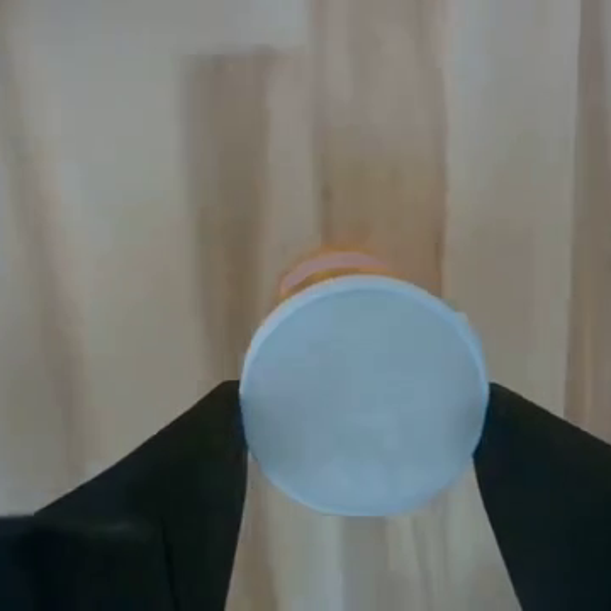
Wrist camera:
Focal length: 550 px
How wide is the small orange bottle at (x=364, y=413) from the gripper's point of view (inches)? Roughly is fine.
approximately 2 inches

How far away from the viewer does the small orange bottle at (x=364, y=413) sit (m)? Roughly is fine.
approximately 0.10 metres

